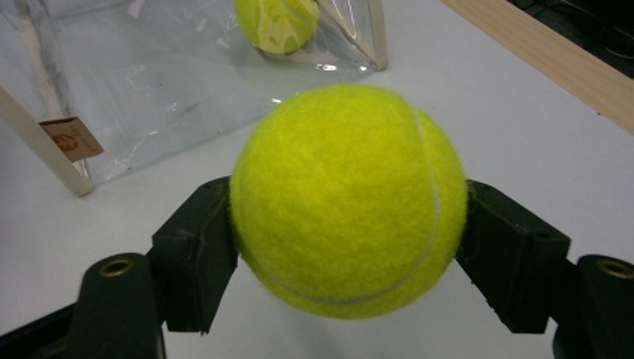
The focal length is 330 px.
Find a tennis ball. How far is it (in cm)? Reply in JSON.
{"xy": [278, 21], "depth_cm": 23.9}
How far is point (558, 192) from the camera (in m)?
0.220
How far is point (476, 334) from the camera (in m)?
0.174
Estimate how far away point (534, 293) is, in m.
0.067
